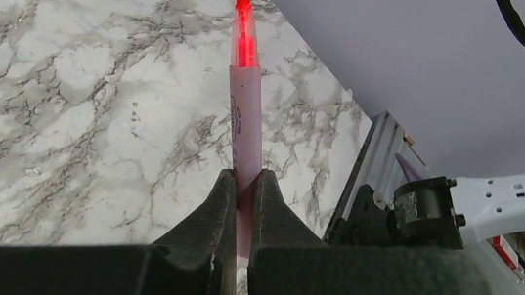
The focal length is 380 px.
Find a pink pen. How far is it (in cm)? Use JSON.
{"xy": [246, 118], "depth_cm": 13.5}
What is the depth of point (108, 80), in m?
0.39
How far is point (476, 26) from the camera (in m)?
0.61
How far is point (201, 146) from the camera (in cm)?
43.3
